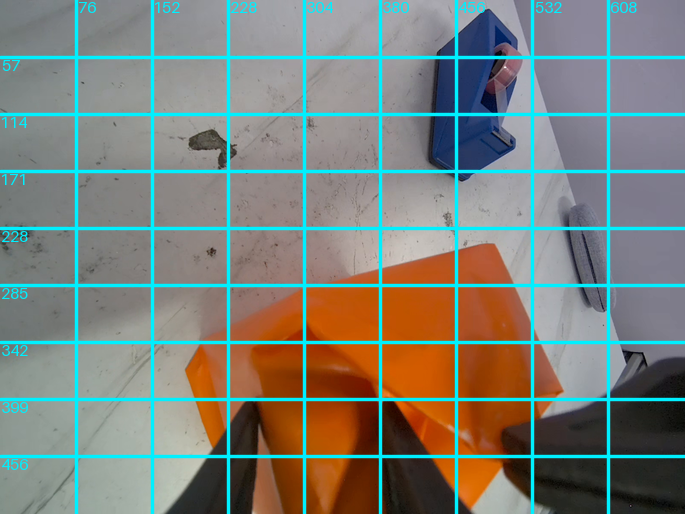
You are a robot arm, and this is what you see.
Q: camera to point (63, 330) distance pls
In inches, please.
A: ~5.7 in.
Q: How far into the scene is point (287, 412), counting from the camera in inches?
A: ~3.2 in.
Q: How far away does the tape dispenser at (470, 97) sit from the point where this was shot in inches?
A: ~12.1 in.
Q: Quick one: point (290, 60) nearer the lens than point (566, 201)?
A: Yes.
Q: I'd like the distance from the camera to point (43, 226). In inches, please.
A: ~5.7 in.
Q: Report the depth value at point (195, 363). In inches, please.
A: ~6.8 in.
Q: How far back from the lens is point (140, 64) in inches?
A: ~7.2 in.
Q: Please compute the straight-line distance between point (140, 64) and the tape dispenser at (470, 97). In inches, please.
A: ~11.6 in.
